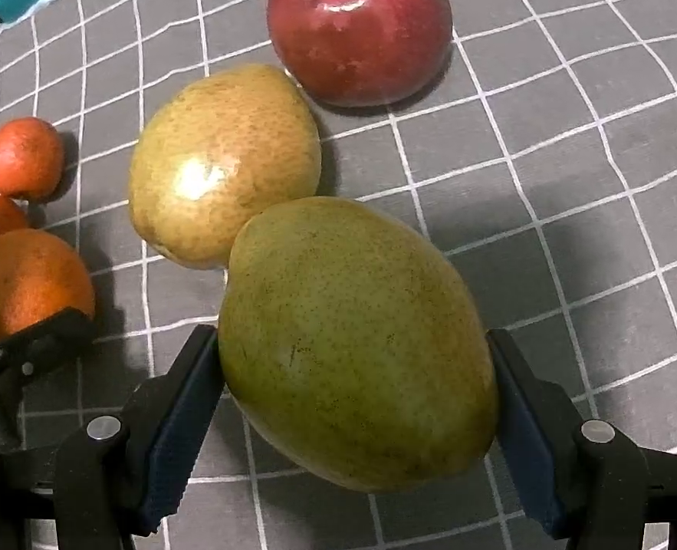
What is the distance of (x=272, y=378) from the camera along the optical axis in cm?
9.0

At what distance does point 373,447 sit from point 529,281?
9.9cm

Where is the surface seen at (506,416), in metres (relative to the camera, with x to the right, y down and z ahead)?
(0.035, 0.030, 0.092)

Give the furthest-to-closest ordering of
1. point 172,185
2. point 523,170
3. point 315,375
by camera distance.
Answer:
point 523,170, point 172,185, point 315,375

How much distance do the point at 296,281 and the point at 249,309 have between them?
12 millimetres

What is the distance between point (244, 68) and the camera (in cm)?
15.5

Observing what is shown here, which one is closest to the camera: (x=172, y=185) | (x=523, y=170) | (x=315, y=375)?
(x=315, y=375)

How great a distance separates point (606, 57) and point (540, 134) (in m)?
0.051

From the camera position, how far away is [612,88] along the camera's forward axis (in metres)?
0.161

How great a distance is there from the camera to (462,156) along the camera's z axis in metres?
0.179

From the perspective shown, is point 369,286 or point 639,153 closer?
point 369,286

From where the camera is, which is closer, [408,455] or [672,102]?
[408,455]

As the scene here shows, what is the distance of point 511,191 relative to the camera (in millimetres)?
170

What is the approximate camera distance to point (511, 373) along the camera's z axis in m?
0.093

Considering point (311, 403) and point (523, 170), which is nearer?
point (311, 403)

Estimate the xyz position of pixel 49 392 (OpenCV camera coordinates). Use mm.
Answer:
(-136, 59, 189)

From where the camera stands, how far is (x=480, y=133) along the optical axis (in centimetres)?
18.0

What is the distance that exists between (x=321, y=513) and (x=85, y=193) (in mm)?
186

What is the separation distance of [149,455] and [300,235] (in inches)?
2.14

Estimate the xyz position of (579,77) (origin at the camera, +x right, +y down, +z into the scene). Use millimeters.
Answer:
(102, -81, 168)

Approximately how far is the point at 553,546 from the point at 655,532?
0.040m

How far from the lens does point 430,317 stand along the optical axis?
8.9 centimetres

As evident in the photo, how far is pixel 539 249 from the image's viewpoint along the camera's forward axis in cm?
16.0
